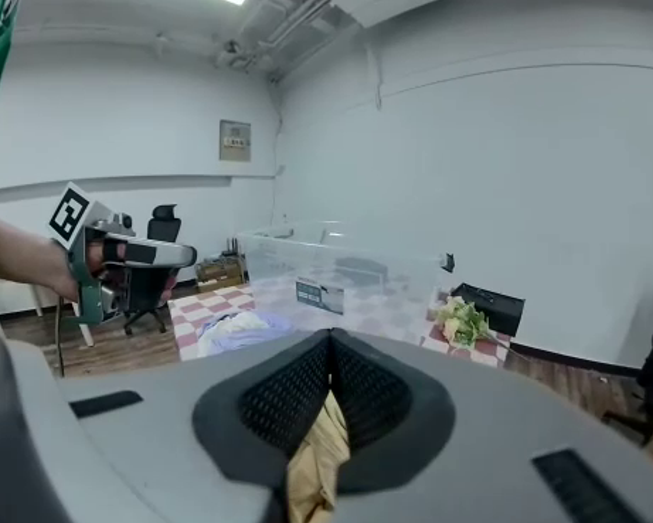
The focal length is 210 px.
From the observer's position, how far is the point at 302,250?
543 mm

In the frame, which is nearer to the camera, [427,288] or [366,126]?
[427,288]

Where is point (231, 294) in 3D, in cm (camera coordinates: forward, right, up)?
(90.0, -41.0, -14.8)

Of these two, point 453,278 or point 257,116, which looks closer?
point 453,278

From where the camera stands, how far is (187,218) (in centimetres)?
242.6

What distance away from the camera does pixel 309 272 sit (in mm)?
571

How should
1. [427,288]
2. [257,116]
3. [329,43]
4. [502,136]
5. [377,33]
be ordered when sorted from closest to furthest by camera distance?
1. [427,288]
2. [502,136]
3. [377,33]
4. [329,43]
5. [257,116]

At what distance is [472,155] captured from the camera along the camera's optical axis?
4.141ft

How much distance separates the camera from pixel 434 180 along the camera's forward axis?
1.528 meters

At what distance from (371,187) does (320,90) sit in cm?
146.7

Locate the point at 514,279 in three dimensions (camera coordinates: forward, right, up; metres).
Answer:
(1.261, 1.357, -0.183)

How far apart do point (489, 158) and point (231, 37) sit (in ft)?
9.548

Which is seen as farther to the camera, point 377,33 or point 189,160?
point 189,160

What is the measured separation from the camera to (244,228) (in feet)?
9.676

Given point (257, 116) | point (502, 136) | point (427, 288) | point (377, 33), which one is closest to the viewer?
point (427, 288)

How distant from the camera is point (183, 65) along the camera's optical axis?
1.682 m

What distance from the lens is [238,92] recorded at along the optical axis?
2262mm

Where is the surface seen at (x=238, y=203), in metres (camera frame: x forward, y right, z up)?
(2.787, -1.230, 0.780)

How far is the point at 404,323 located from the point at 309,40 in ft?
10.593

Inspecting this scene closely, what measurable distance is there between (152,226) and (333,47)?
2.924 meters

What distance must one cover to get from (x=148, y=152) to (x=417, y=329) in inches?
115.94

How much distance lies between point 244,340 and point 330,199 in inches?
82.56

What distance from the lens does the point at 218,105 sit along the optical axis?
7.091 ft
